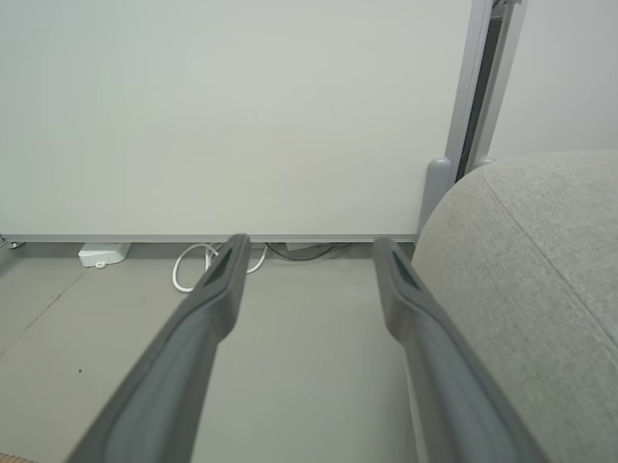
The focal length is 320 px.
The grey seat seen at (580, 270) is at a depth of 0.151 m.
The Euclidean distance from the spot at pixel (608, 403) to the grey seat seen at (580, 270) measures 0.066 m.
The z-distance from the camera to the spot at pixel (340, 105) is 0.510 m.
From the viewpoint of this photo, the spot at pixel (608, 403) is 0.110 m away.
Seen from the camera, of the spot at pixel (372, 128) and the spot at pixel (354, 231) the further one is the spot at pixel (354, 231).
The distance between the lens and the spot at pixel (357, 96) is 0.501 m.
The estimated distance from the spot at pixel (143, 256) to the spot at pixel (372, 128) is 0.589 m.
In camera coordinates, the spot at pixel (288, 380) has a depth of 0.479 m.
